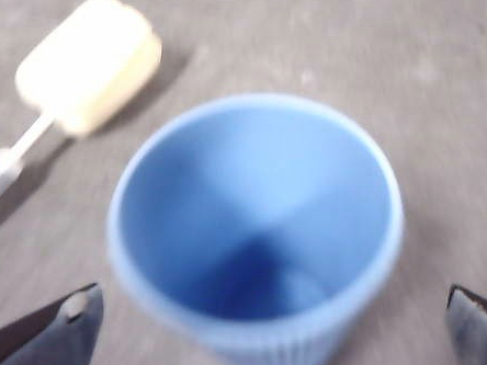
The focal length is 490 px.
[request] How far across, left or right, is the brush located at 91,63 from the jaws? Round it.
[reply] 10 cm to the left
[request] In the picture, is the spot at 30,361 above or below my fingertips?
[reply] below
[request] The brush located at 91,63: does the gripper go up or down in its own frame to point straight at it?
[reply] up
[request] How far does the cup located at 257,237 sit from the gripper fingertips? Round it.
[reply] 7 cm
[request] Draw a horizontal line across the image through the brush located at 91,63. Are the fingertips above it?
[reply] no
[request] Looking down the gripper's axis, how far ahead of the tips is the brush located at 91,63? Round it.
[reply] 16 cm
